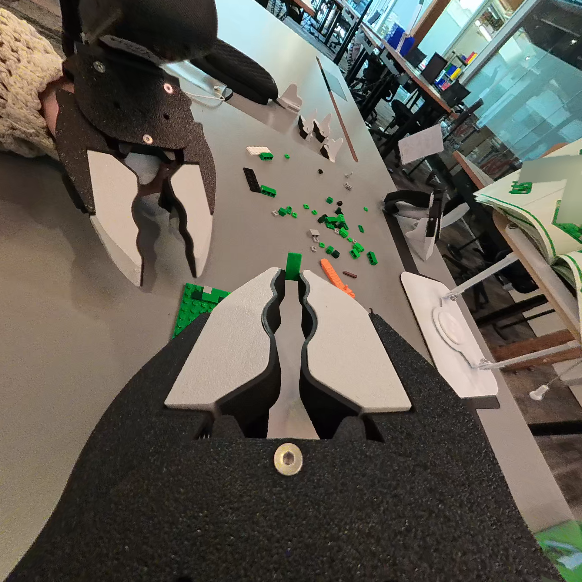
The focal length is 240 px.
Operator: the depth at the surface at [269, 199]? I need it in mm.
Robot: 376
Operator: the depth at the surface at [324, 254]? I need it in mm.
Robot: 377
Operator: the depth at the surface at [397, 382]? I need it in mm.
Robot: 69
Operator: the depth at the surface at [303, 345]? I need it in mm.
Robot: 81
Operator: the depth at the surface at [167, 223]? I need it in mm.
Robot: 262
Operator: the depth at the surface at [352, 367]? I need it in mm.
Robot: 73
